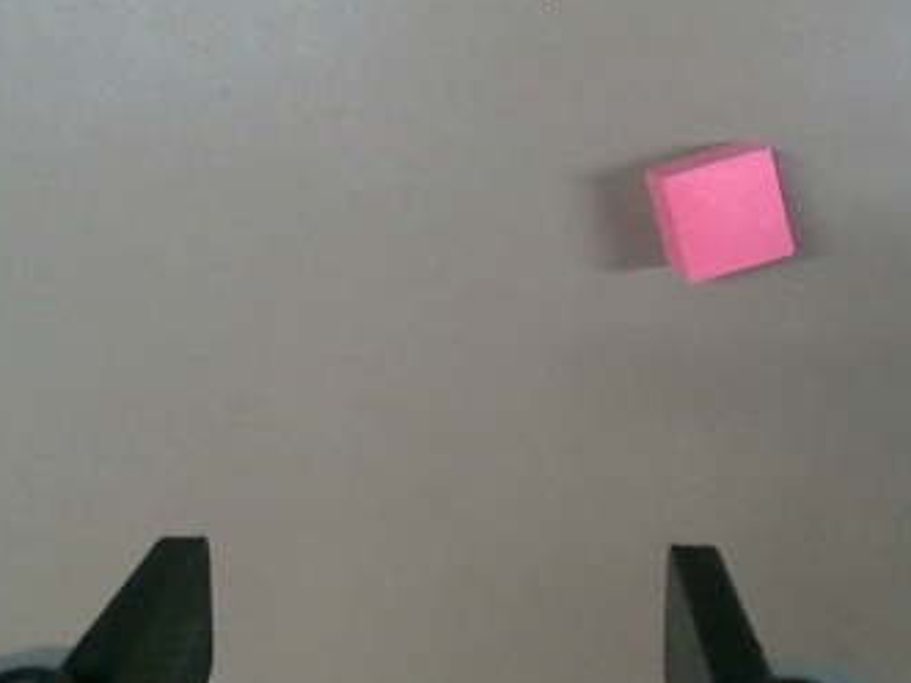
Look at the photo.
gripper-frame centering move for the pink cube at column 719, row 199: right: 124 mm, up: 40 mm
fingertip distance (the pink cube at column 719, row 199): 428 mm
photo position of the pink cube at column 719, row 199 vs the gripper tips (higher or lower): higher
